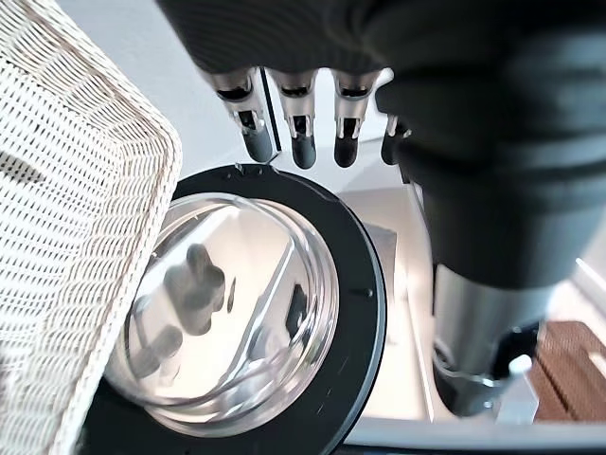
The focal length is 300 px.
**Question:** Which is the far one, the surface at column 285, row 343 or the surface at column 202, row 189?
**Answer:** The surface at column 202, row 189 is the more distant one.

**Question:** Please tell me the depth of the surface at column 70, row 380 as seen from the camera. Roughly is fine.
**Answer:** 0.27 m or so.

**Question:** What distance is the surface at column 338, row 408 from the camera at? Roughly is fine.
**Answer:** Its depth is about 0.30 m.

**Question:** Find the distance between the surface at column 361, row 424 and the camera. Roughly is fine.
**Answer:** Looks like 0.33 m.

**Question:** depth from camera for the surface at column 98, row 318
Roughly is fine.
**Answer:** Approximately 0.28 m.

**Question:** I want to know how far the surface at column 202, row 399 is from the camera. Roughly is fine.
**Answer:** About 0.30 m.

